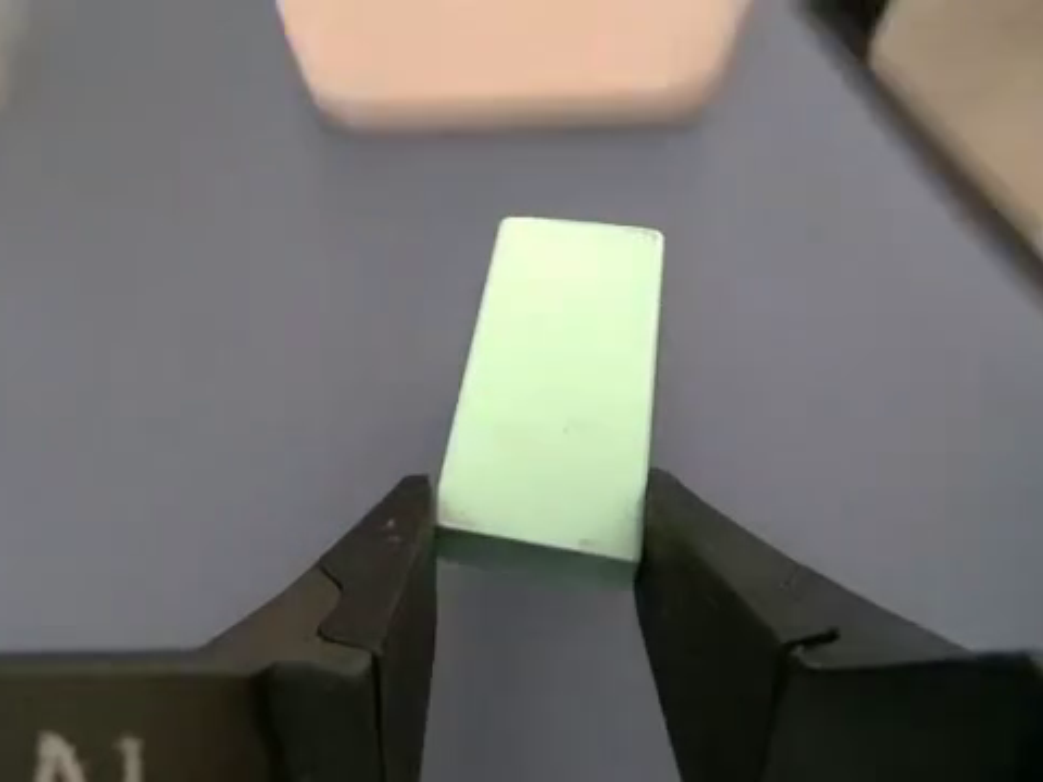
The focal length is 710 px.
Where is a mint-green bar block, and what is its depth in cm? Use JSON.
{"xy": [550, 381], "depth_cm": 10.5}
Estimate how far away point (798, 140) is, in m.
0.17
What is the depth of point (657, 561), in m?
0.09
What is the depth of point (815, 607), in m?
0.07
